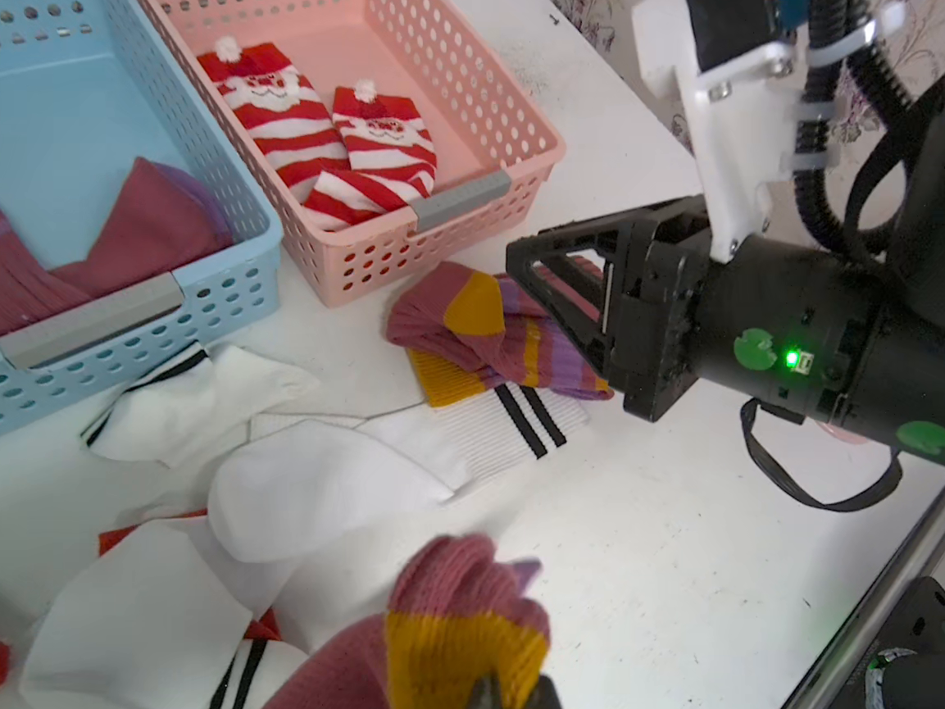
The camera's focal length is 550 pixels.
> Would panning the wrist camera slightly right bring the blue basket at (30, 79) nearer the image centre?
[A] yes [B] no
[B]
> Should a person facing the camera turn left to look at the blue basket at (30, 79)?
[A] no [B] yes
[A]
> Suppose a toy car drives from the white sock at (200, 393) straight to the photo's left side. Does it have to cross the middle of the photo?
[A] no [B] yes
[A]
